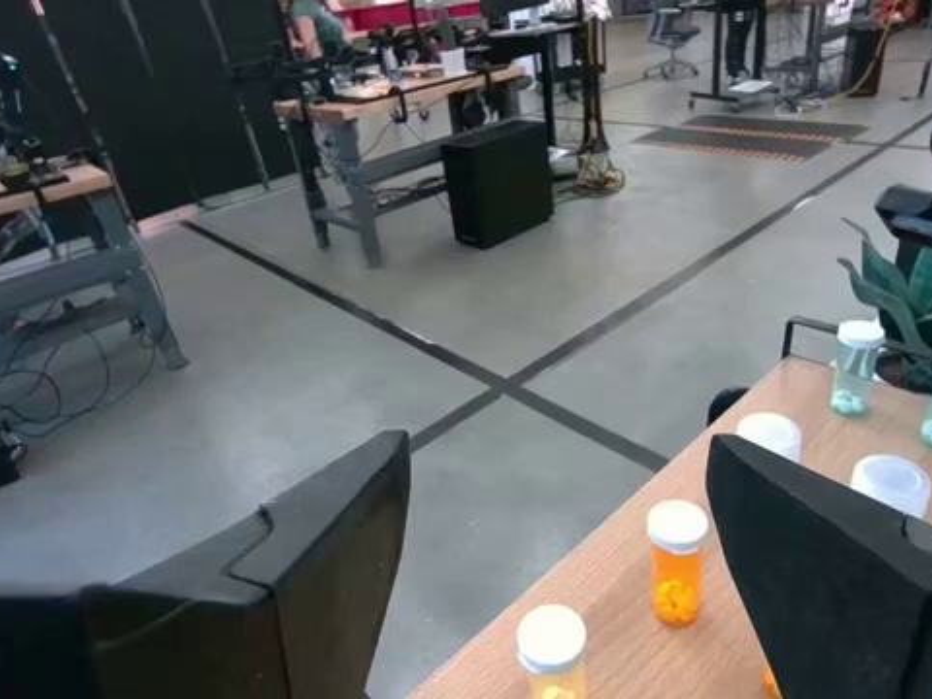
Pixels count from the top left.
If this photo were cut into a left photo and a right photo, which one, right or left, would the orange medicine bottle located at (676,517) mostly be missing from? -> Left.
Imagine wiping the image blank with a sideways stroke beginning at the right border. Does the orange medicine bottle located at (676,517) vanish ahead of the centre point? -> Yes.
